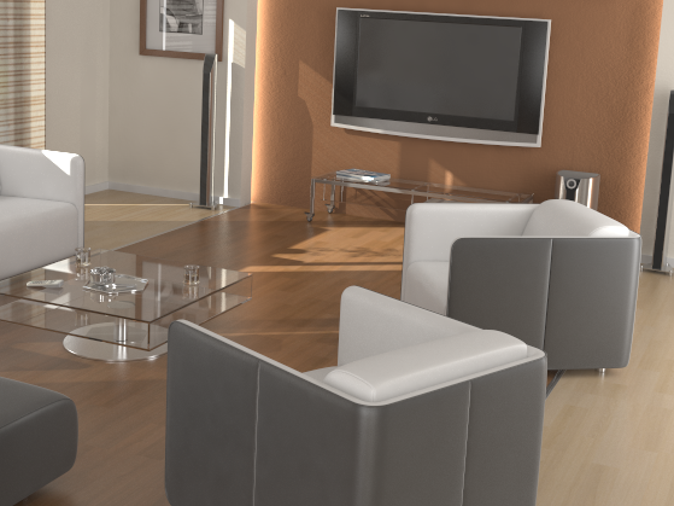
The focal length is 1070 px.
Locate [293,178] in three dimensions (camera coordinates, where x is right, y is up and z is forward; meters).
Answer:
(-0.34, 0.58, 8.32)

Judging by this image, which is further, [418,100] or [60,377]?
[418,100]

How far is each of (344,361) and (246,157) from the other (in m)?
4.64

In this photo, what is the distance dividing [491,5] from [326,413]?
5234 millimetres

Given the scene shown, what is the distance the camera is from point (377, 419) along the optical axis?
2701 mm

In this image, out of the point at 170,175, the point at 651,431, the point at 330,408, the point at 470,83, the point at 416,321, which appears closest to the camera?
the point at 330,408

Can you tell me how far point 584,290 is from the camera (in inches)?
188

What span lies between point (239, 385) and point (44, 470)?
841 mm

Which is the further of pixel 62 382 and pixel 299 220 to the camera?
pixel 299 220

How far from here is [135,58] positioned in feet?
27.5

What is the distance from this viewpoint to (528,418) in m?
3.12

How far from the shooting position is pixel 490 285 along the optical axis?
15.3 ft

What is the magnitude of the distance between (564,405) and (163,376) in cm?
172

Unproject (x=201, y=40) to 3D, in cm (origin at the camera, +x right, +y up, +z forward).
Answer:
(-103, 162, 811)

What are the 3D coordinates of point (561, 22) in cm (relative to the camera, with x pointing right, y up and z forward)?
(154, 158, 726)

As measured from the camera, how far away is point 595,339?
4839mm

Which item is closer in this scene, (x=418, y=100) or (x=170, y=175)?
(x=418, y=100)

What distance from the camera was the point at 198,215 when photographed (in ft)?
25.9

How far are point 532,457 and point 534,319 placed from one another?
164 centimetres

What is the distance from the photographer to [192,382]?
3249 mm

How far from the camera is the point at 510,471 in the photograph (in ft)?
10.2

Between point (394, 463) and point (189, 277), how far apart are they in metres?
2.41

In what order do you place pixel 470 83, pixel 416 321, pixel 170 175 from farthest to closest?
pixel 170 175
pixel 470 83
pixel 416 321
